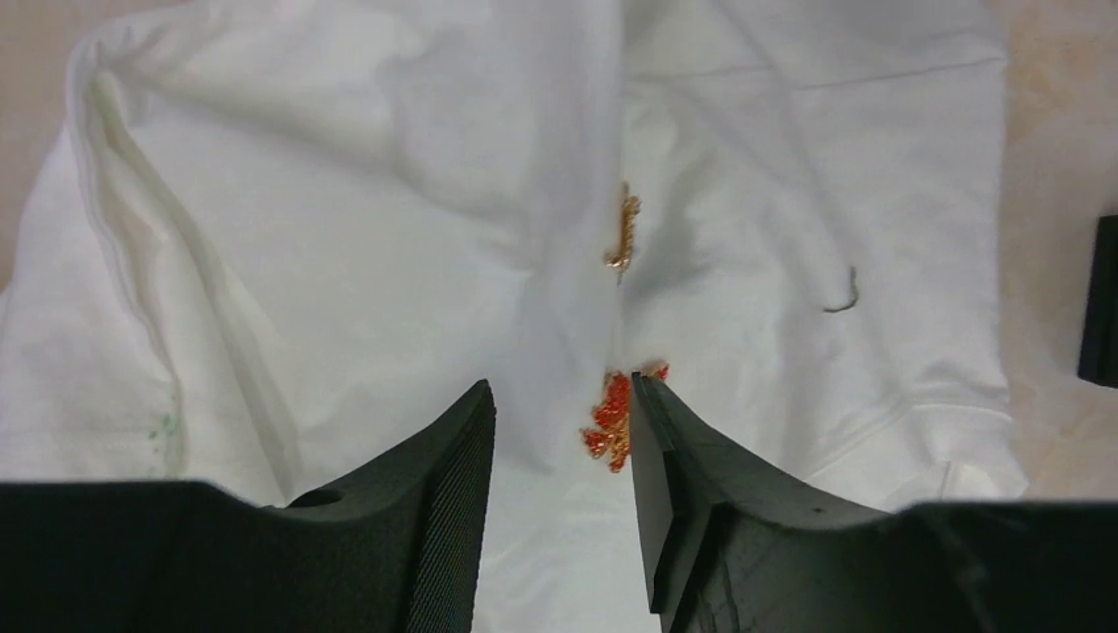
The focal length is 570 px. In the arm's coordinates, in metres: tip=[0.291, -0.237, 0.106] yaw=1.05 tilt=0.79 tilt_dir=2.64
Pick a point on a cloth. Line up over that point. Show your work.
Cloth: pixel (319, 236)
Spot straight below the gripper: (572, 356)
Error right in the image: about -0.090 m
Error up in the image: about 0.043 m
Image right, in the arm's axes = (cos(yaw), sin(yaw)) = (cos(1.05), sin(1.05)) = (0.498, 0.867)
Image up, in the arm's axes = (-sin(yaw), cos(yaw)) = (-0.867, 0.498)
Move = error right * image right + error up * image up = -0.090 * (0.498, 0.867) + 0.043 * (-0.867, 0.498) = (-0.082, -0.057) m
Goal = tip + move = (0.291, -0.237) + (-0.082, -0.057) = (0.209, -0.294) m
Distance to move = sqrt((-0.082)^2 + (-0.057)^2) = 0.100 m
Lined up already (within 0.02 m)? 0.100 >= 0.02, so no
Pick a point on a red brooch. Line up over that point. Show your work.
Red brooch: pixel (615, 435)
Spot straight below the gripper: (572, 356)
Error right in the image: about 0.017 m
Error up in the image: about -0.035 m
Image right, in the arm's axes = (cos(yaw), sin(yaw)) = (cos(1.05), sin(1.05)) = (0.498, 0.867)
Image up, in the arm's axes = (-sin(yaw), cos(yaw)) = (-0.867, 0.498)
Move = error right * image right + error up * image up = 0.017 * (0.498, 0.867) + (-0.035) * (-0.867, 0.498) = (0.039, -0.003) m
Goal = tip + move = (0.291, -0.237) + (0.039, -0.003) = (0.330, -0.240) m
Distance to move = sqrt(0.039^2 + (-0.003)^2) = 0.039 m
Lined up already (within 0.02 m)? 0.039 >= 0.02, so no
